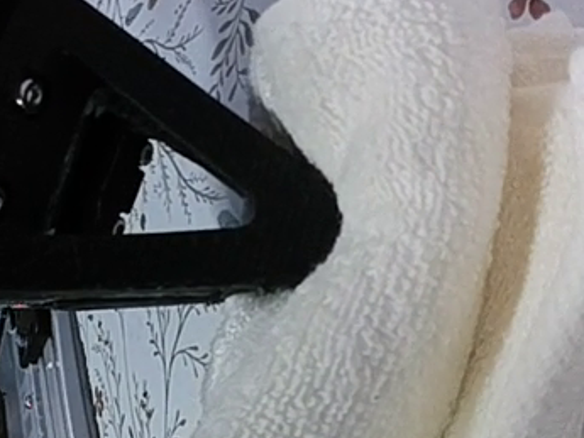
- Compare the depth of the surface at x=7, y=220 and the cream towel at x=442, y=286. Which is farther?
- The surface at x=7, y=220.
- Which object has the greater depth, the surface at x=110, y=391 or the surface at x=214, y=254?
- The surface at x=110, y=391.
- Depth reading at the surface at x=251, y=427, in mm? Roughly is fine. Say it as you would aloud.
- Seventy-eight millimetres.
